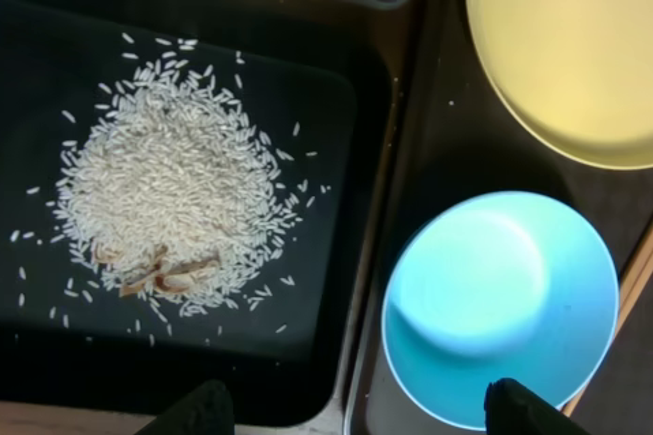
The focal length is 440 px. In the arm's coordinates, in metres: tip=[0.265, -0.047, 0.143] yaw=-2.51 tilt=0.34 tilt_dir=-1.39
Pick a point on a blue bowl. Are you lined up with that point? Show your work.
Blue bowl: at (503, 295)
Spot straight below the gripper: (312, 265)
Error right in the image ≈ 0.111 m
Error up in the image ≈ -0.019 m
Image right, in the arm's axes = (cos(yaw), sin(yaw)) = (cos(-2.51), sin(-2.51)) = (-0.807, -0.590)
Image up, in the arm's axes = (-sin(yaw), cos(yaw)) = (0.590, -0.807)
Move = error right × image right + error up × image up = 0.111 × (-0.807, -0.590) + (-0.019) × (0.590, -0.807) = (-0.101, -0.050) m
New position = tip + move = (0.265, -0.047) + (-0.101, -0.050) = (0.164, -0.097) m
Distance to move = √((-0.101)² + (-0.050)²) = 0.113 m
Lined up (within 0.02 m)? 0.113 ≥ 0.02, so no
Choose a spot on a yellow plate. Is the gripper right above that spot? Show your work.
Yellow plate: at (627, 77)
Spot straight below the gripper: (312, 265)
Error right in the image ≈ 0.177 m
Error up in the image ≈ 0.106 m
Image right, in the arm's axes = (cos(yaw), sin(yaw)) = (cos(-2.51), sin(-2.51)) = (-0.807, -0.590)
Image up, in the arm's axes = (-sin(yaw), cos(yaw)) = (0.590, -0.807)
Move = error right × image right + error up × image up = 0.177 × (-0.807, -0.590) + 0.106 × (0.590, -0.807) = (-0.080, -0.190) m
New position = tip + move = (0.265, -0.047) + (-0.080, -0.190) = (0.185, -0.237) m
Distance to move = √((-0.080)² + (-0.190)²) = 0.206 m
Lined up (within 0.02 m)? 0.206 ≥ 0.02, so no
